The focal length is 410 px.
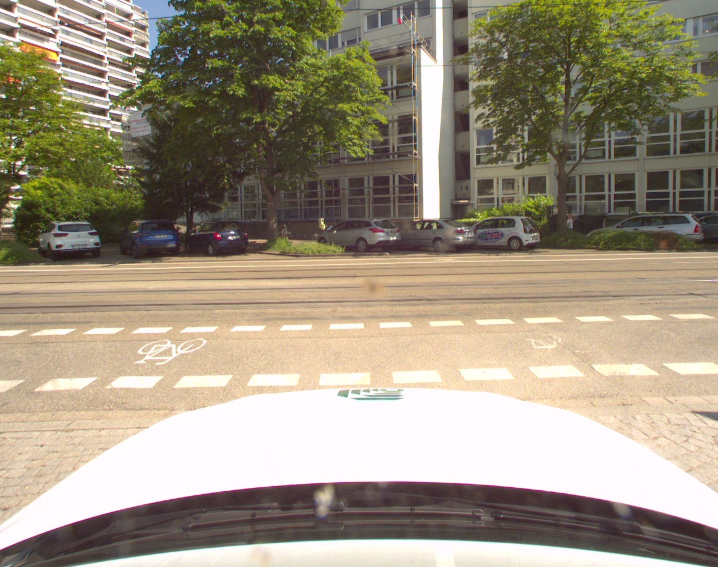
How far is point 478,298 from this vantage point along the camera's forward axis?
746cm

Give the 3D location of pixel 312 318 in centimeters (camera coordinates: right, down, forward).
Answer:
(-72, 51, 643)

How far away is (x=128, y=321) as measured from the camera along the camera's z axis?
258 inches

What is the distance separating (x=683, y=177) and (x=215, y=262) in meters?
31.0

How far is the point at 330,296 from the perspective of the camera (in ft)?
25.6

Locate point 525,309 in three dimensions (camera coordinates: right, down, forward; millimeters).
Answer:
(2646, 385, 6553)

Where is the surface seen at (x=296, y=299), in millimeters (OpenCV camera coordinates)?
(-1156, 263, 7637)

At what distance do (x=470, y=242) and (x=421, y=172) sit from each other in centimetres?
908

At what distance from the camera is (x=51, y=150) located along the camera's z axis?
727 inches

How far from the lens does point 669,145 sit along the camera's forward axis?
2898 centimetres

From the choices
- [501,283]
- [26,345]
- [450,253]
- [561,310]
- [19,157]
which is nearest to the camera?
[26,345]

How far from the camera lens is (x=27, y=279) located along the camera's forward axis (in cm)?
1159

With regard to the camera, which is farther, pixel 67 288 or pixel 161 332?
pixel 67 288

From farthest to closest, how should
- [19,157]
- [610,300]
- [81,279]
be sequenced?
[19,157]
[81,279]
[610,300]

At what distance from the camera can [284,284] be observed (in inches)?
367

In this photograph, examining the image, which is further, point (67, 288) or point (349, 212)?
point (349, 212)

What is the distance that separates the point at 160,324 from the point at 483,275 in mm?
7231

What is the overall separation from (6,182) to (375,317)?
855 inches

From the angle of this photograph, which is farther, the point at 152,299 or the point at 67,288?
the point at 67,288

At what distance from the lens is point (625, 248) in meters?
16.1

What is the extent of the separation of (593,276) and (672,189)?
23.0 meters

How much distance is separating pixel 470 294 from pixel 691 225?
14.8 meters

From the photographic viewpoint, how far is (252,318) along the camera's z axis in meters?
6.56
